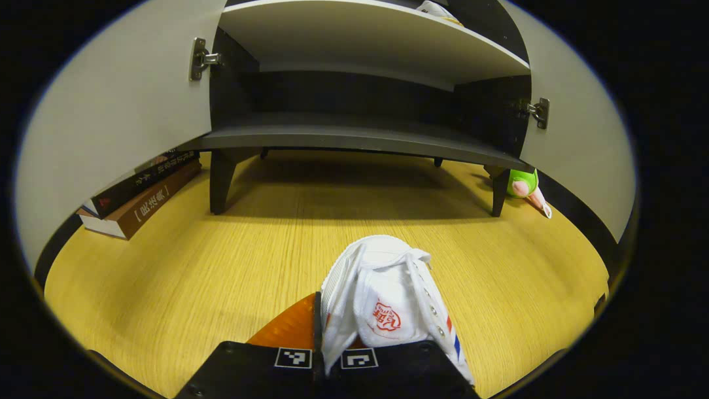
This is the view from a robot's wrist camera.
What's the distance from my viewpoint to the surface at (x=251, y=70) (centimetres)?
about 32 centimetres

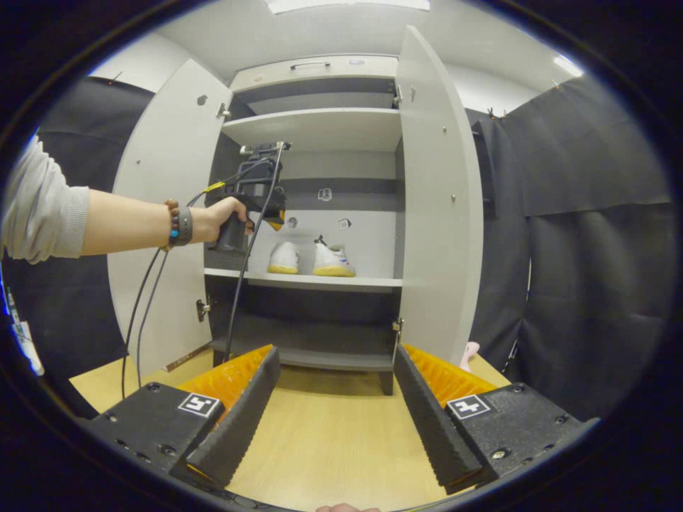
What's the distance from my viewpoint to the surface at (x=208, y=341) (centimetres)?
about 44 centimetres

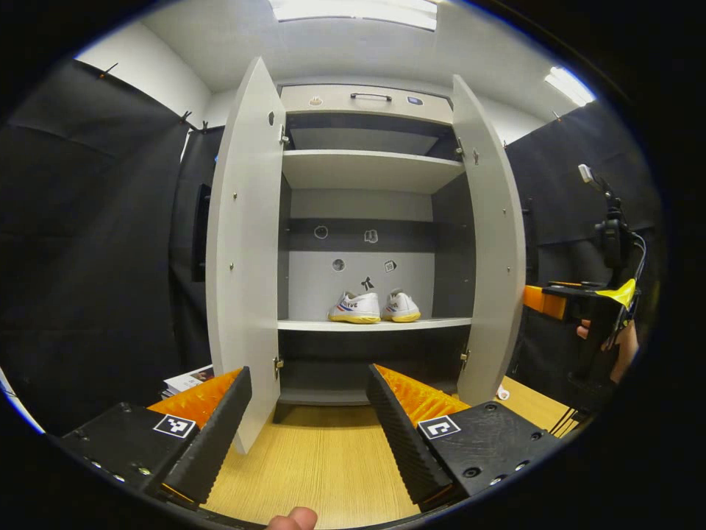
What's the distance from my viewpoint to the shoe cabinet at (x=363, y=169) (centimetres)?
about 66 centimetres

